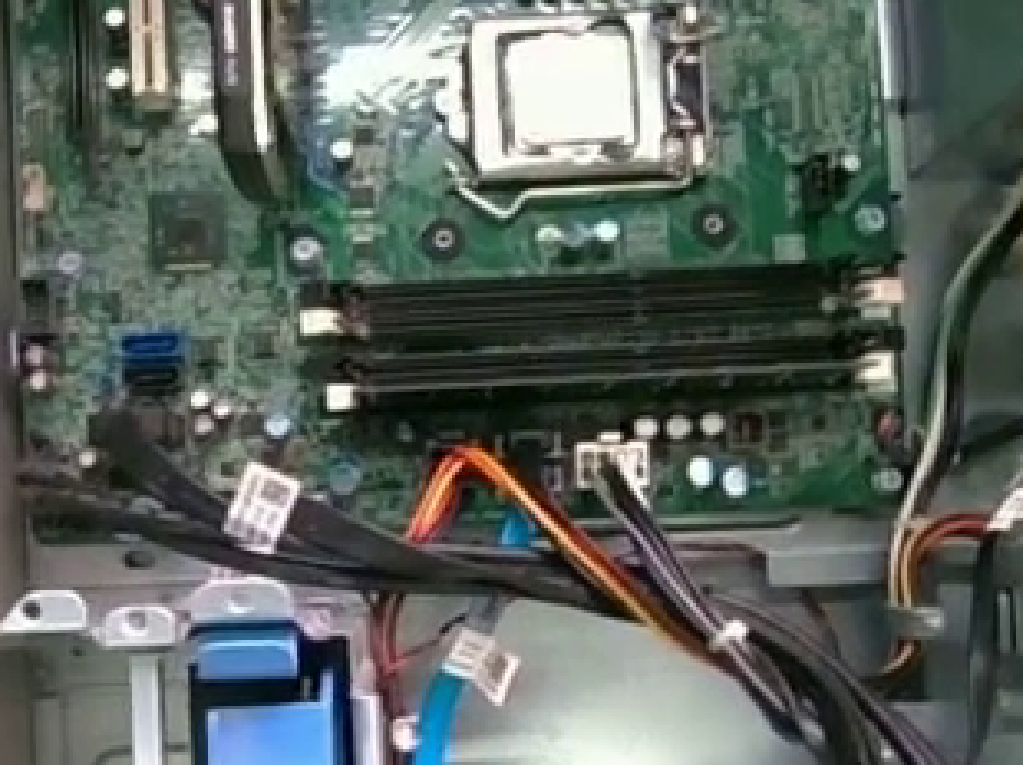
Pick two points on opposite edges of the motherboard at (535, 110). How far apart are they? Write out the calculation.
Real size ~ 24.4 cm
Edges: (14, 120), (878, 104)
Size in pixels = sqrt((878 - 14)**2 + (120 - 104)**2) = 864 px
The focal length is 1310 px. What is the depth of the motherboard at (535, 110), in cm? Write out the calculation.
Distance from the camera = focal length * real size / size in pixels = 1310 * 24.4 / 864 = 37.0 cm
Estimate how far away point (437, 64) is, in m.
0.368
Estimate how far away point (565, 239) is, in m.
0.359
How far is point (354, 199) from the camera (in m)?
0.366
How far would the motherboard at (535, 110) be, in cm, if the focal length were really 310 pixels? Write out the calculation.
Distance from the camera = focal length * real size / size in pixels = 310 * 24.4 / 864 = 8.8 cm
